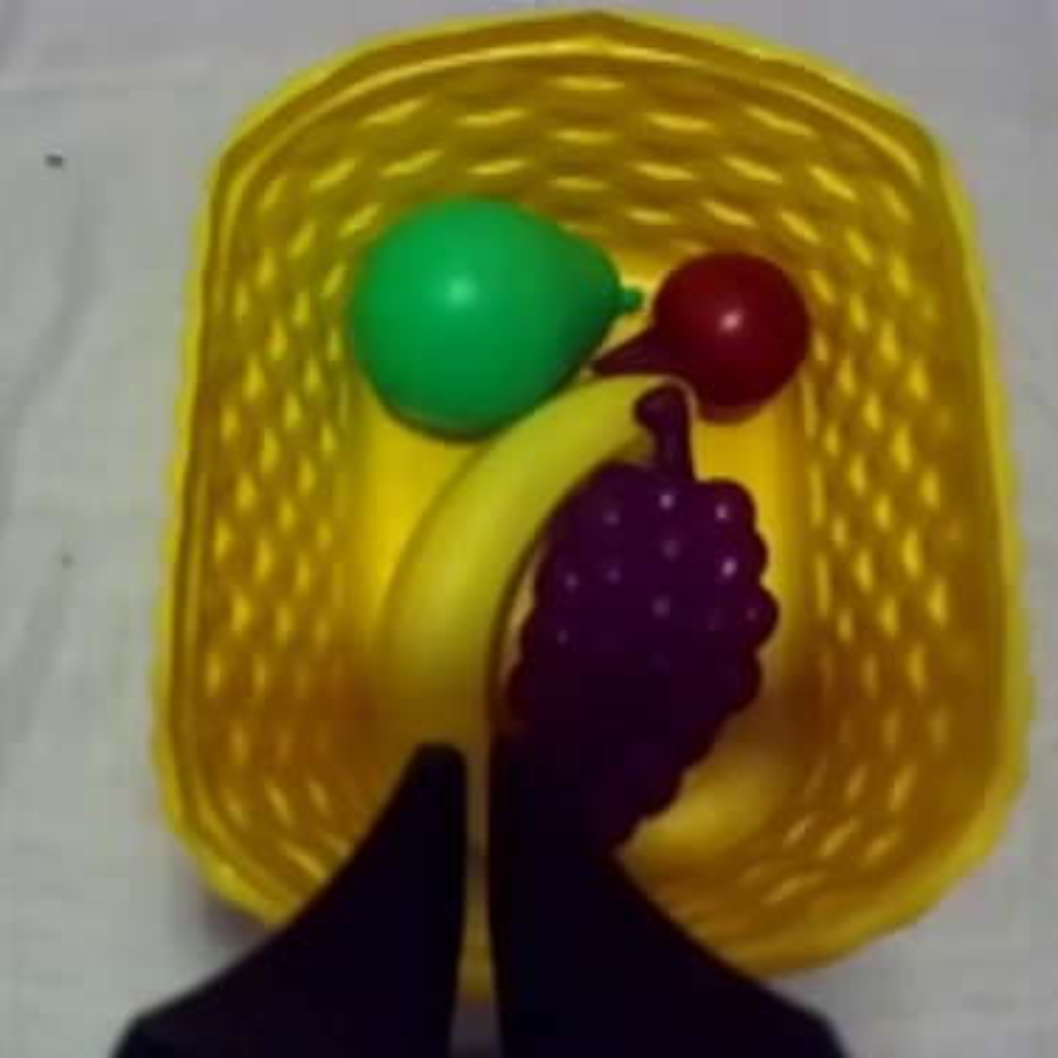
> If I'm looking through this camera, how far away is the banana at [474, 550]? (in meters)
Looks like 0.290 meters.
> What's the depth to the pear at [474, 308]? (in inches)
It's about 11.2 inches away.
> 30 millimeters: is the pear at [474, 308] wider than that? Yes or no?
Yes
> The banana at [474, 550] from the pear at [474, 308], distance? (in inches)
Around 2.5 inches, point to point.
